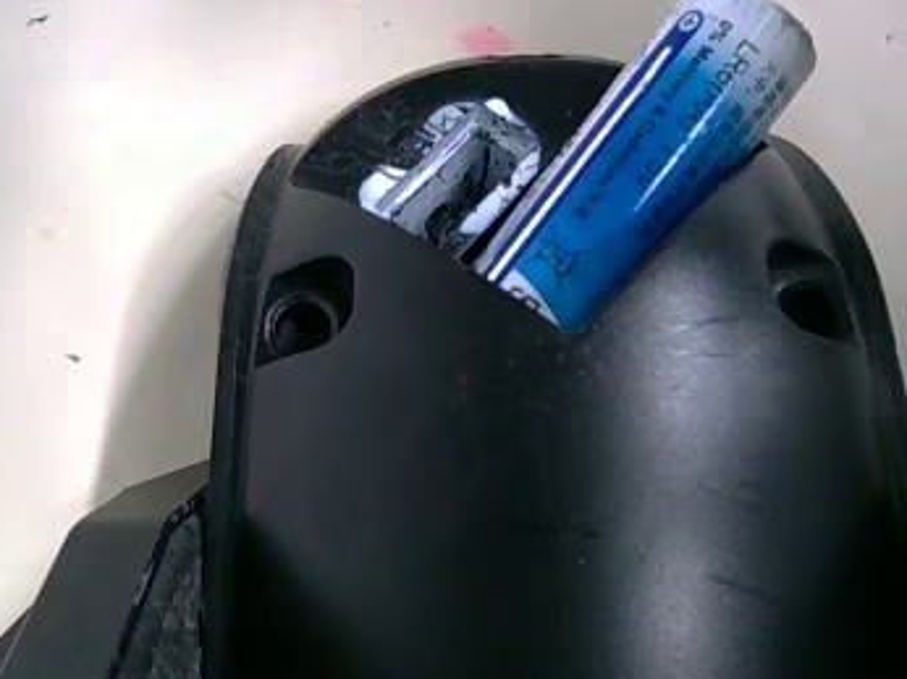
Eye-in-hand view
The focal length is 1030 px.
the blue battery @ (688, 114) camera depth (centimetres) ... 9.0
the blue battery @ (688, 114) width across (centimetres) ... 1.3
